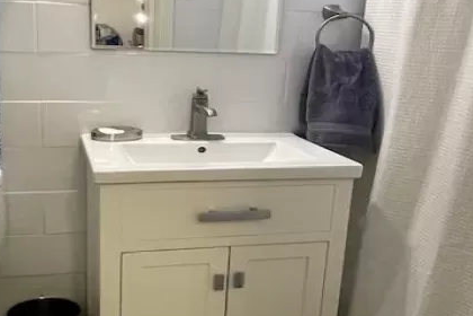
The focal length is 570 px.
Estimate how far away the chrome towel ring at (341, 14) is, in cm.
180.2
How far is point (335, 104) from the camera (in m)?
1.767
